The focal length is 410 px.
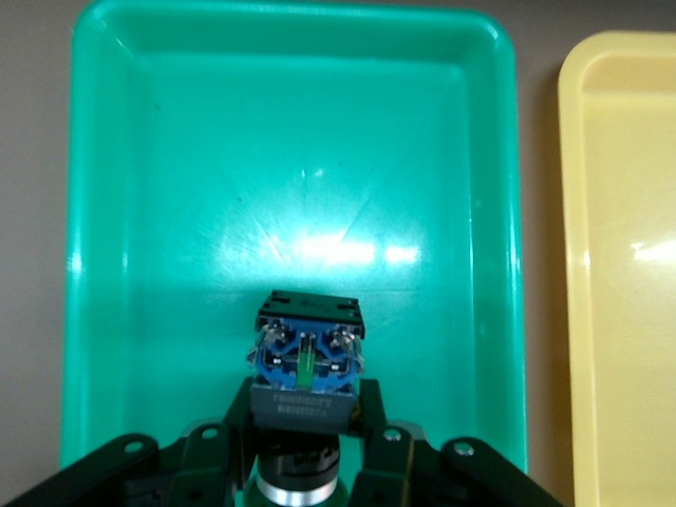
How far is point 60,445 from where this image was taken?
0.21m

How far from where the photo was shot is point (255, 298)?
0.25 meters

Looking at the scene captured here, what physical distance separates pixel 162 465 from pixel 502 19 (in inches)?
12.36

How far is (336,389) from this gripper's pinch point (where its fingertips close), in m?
0.04

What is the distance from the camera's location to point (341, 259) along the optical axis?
25.3 centimetres

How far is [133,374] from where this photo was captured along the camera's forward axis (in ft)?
0.78

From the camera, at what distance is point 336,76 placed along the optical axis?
0.852ft

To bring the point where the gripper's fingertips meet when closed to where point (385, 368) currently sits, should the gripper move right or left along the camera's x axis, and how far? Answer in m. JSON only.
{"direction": "right", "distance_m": 0.038}

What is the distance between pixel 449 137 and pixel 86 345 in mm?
247

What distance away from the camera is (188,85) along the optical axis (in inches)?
9.87

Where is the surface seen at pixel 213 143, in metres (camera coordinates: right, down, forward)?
(-0.078, -0.069, 0.250)

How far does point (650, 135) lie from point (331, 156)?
8.68 inches

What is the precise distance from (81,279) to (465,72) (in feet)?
0.86

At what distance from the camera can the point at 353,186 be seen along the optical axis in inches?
10.10

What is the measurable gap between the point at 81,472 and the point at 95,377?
0.469ft

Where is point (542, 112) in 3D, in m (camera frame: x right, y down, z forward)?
(0.134, -0.095, 0.270)

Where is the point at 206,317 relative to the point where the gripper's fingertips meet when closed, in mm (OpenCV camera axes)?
(-69, -23, 80)

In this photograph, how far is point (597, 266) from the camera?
0.27 metres

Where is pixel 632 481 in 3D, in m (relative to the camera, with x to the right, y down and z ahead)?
(0.188, 0.146, 0.261)

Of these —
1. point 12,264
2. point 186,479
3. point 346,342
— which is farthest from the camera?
point 12,264

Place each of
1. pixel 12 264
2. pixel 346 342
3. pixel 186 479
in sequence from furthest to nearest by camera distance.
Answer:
1. pixel 12 264
2. pixel 346 342
3. pixel 186 479

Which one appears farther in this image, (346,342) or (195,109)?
(195,109)

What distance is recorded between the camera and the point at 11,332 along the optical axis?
0.23 m

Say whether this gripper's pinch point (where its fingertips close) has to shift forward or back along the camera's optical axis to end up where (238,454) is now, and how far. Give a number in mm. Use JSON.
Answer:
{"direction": "back", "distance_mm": 41}

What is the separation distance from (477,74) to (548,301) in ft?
0.50

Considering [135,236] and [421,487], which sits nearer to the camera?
[421,487]

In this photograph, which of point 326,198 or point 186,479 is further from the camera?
point 326,198
